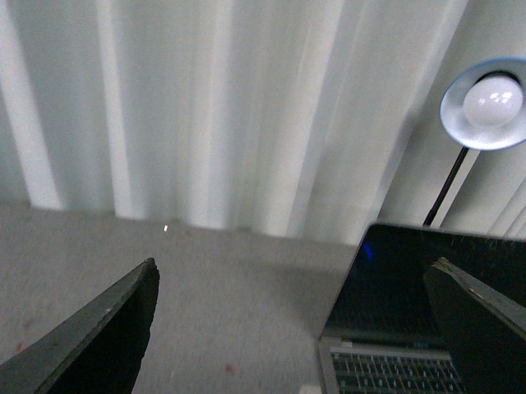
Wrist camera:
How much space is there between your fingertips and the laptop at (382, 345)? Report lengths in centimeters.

42.5 centimeters

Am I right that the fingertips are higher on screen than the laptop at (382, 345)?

yes

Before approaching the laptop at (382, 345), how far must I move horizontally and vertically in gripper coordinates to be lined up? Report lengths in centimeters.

15.9 centimeters right and 33.0 centimeters down

